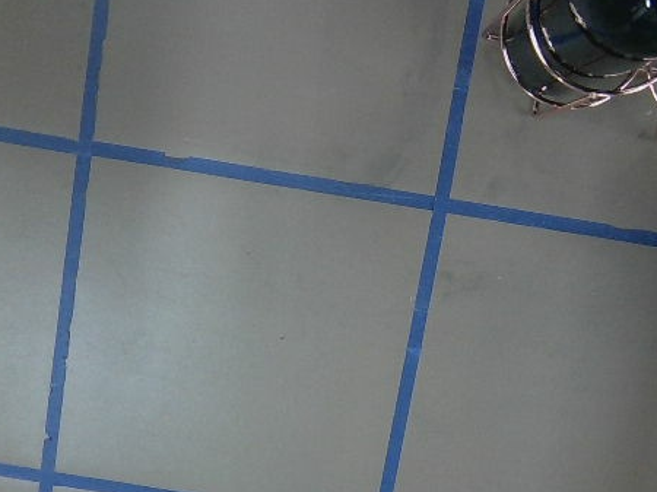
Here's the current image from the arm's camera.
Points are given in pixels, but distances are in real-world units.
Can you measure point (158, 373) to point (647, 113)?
37.9cm.
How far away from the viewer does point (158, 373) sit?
47.8cm.
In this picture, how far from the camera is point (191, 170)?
46.4cm.
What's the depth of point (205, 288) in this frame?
47.1cm.
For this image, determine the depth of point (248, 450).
48.0cm.
